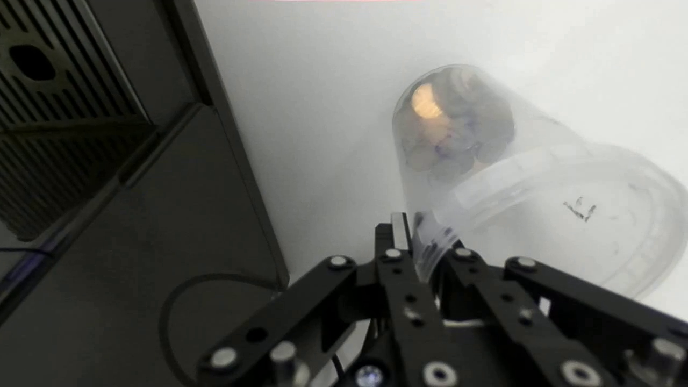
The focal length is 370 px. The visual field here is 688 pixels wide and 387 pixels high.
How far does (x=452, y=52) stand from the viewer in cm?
22.7

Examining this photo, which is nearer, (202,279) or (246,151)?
(202,279)

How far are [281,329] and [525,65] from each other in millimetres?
218

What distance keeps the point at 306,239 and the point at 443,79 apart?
20.0cm

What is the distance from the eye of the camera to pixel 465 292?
0.363 ft

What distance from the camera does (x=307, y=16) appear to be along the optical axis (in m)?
0.224

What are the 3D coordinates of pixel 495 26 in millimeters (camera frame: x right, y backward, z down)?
(92, -214, -97)

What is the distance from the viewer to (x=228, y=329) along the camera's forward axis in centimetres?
25.8

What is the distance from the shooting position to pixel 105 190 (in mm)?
158

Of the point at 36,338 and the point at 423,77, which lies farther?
the point at 423,77

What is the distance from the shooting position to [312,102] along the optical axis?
0.856ft

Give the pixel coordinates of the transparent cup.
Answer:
(538, 166)

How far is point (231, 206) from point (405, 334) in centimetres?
20.4

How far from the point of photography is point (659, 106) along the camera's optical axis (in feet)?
0.763

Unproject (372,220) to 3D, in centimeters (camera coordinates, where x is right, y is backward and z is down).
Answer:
(3.0, -32.9, 2.5)

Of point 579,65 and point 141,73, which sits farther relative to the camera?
point 579,65

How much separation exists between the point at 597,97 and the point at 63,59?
300 mm

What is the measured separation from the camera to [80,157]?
0.213 metres
